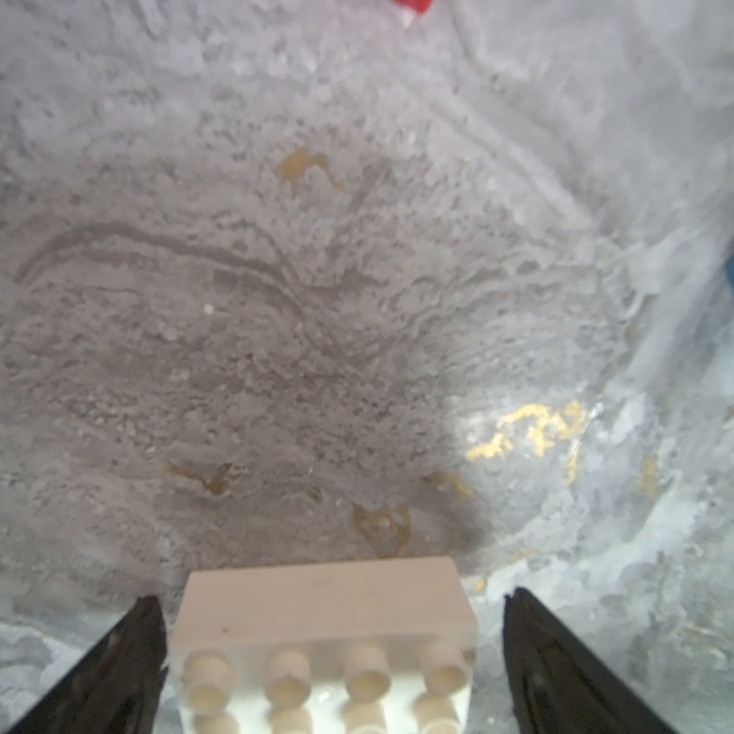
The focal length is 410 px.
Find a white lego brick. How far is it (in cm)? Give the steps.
Pixel: (323, 635)
Opposite edges: (170, 645), (476, 645)
Span in pixels = 476 - 170 = 306 px
Actual span: about 6.0 cm
Distance from the camera = focal length * actual span / span in pixels = 410 * 6.0 / 306 = 8.0 cm
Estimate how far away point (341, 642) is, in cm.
7.9
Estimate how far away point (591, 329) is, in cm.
8.7
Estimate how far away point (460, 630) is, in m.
0.081
